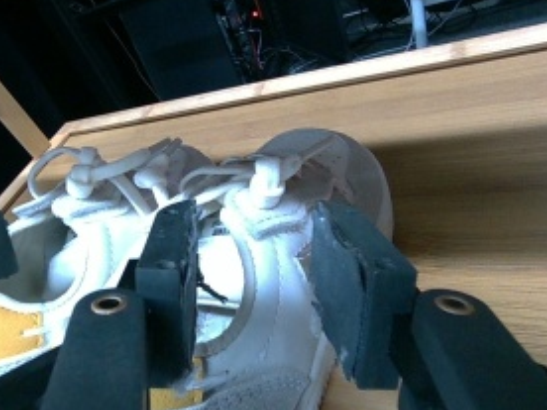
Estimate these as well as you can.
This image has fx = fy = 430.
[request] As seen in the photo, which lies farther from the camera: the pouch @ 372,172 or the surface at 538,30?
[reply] This photo doesn't show any pouch.
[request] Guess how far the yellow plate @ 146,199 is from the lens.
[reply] I can't find the yellow plate in this picture.
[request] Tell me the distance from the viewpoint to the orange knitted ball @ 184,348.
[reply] There isn't an orange knitted ball in this view.
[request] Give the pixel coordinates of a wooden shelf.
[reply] 514,169
